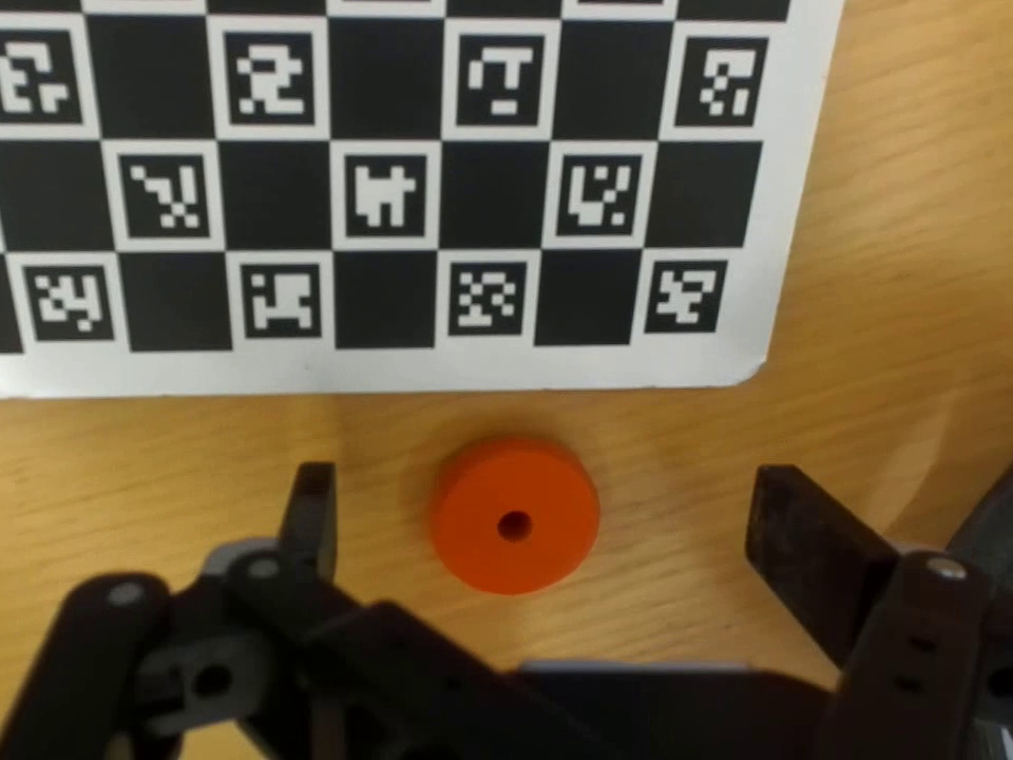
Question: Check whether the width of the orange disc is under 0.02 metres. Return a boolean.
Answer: False

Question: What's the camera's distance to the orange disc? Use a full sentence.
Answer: The picture puts the orange disc at a depth of 0.165 metres.

